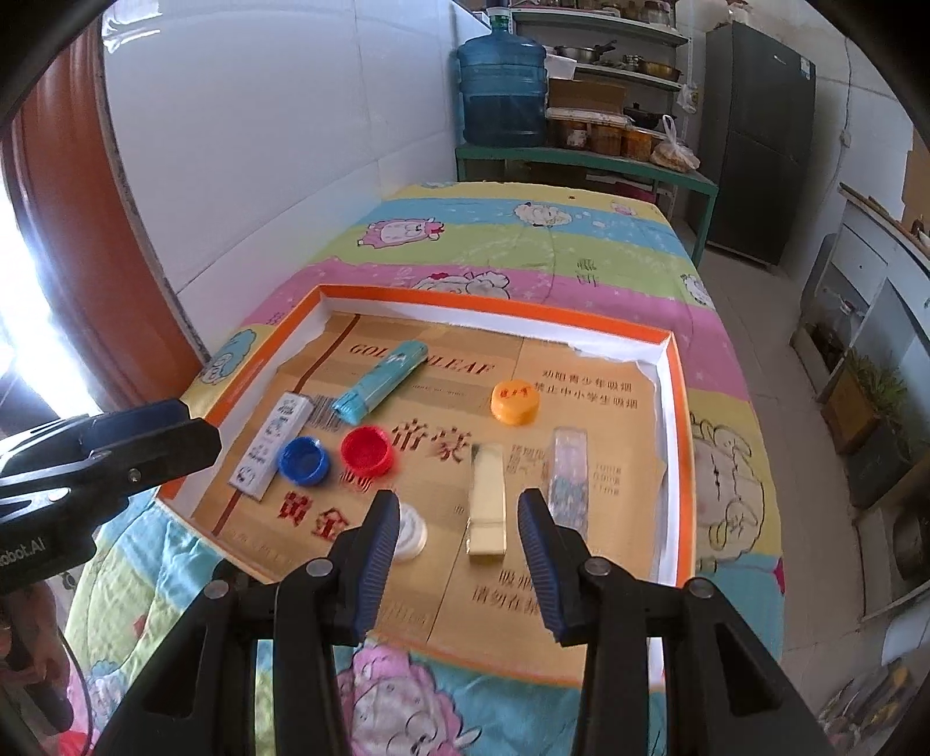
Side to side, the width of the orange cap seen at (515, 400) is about 2.9 cm.
